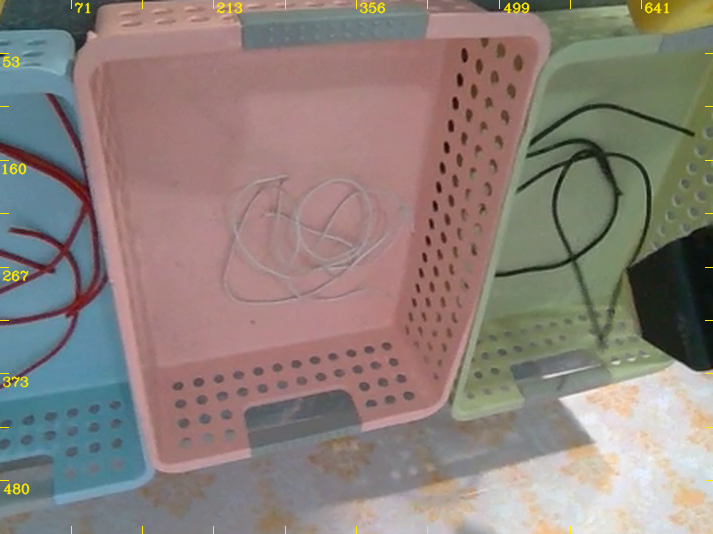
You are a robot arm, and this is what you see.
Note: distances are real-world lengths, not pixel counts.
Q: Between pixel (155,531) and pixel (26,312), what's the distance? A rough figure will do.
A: 21cm
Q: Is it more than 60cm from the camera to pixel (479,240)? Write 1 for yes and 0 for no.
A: 0
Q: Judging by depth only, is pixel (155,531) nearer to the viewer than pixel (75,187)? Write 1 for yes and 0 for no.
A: 0
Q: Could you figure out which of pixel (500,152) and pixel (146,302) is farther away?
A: Pixel (146,302)
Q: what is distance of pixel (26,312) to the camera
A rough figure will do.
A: 39cm
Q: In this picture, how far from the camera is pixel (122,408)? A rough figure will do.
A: 44cm
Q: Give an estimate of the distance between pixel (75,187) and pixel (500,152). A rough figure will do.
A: 24cm
